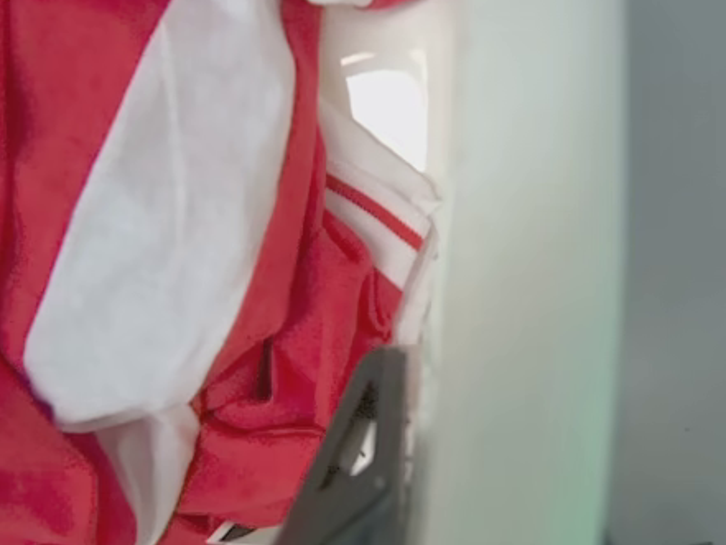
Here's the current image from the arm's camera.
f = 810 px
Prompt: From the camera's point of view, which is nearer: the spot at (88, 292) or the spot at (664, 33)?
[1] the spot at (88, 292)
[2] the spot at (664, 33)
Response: 1

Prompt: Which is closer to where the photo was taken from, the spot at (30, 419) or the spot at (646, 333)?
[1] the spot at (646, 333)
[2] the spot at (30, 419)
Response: 2

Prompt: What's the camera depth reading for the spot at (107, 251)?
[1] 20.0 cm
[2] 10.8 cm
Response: 1

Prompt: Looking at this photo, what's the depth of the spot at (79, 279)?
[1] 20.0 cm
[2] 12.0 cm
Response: 1

